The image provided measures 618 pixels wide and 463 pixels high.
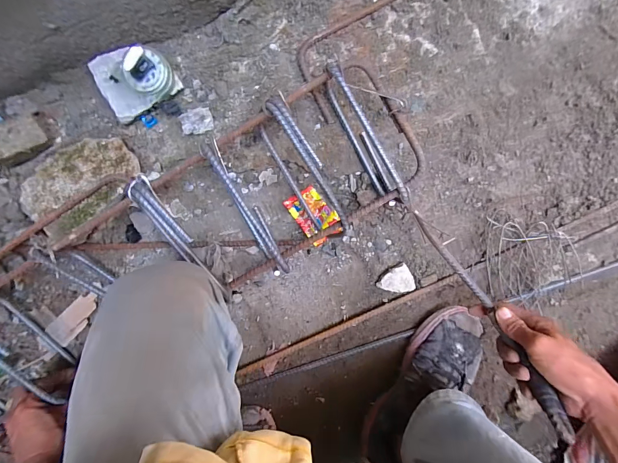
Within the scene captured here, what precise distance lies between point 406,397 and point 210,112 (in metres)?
0.516

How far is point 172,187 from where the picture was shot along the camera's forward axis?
52.1cm

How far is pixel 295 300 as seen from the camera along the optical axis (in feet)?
1.794

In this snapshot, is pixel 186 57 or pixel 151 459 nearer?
pixel 151 459

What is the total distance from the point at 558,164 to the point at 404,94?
0.903 feet

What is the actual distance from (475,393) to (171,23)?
75.2 cm

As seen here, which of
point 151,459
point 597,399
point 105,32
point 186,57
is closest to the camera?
point 151,459

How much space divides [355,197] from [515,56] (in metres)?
0.321

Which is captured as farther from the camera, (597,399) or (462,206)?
(462,206)

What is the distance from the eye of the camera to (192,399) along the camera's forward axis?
305 millimetres

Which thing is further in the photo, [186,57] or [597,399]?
[186,57]

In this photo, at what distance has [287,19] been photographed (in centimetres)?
47.9

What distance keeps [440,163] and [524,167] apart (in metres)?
0.137

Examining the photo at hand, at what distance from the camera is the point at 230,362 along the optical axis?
361 mm

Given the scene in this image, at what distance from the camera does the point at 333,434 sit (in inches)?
22.19

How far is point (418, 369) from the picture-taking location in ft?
1.599

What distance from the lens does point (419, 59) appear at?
0.486m

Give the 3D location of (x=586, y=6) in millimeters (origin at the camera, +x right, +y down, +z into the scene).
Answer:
(422, -342, 492)

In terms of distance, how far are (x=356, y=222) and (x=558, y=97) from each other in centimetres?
36.9

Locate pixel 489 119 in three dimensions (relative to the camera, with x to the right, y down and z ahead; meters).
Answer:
(0.280, -0.174, 0.502)

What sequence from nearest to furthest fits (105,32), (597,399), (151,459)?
1. (151,459)
2. (597,399)
3. (105,32)

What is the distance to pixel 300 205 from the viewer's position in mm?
520

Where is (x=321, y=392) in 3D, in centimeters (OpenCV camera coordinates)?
(2.1, 27.9, 55.9)
